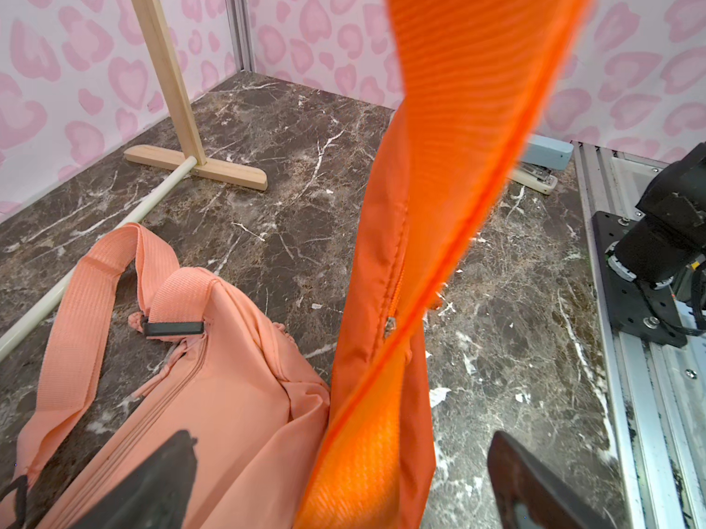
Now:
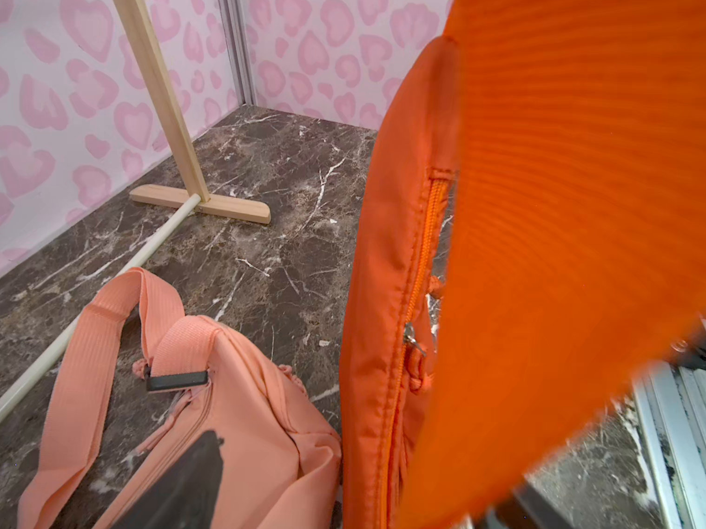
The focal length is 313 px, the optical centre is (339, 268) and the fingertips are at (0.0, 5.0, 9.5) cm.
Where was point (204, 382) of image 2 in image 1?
[200, 333]
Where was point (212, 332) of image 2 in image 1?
[210, 282]
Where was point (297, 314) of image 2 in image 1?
[291, 278]
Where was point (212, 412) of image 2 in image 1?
[206, 362]
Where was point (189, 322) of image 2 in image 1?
[187, 272]
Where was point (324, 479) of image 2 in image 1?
[312, 423]
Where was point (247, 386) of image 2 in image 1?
[242, 336]
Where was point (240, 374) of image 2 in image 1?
[237, 324]
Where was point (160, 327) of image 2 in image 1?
[156, 280]
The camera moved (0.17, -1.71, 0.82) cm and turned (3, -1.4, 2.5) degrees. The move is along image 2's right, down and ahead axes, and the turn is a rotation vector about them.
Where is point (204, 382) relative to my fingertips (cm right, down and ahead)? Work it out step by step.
Same point in image 1: (200, 333)
Lens distortion: small, but non-square pixels can throw off triangulation
Estimated depth: about 24.2 cm
Right of the camera: about -10.5 cm
Down from the camera: about 8.3 cm
Offset = (right, down, depth) - fingertips = (-10.5, 8.3, 24.2) - (0.0, 5.0, 9.5) = (-10.5, 3.3, 14.7) cm
Between the fingers? no
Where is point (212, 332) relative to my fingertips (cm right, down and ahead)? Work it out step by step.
Same point in image 1: (210, 282)
Lens distortion: small, but non-square pixels can throw off triangulation
Estimated depth: about 22.5 cm
Right of the camera: about -9.1 cm
Down from the camera: about 4.3 cm
Offset = (right, down, depth) - fingertips = (-9.1, 4.3, 22.5) - (0.0, 5.0, 9.5) = (-9.1, -0.7, 13.0) cm
Between the fingers? no
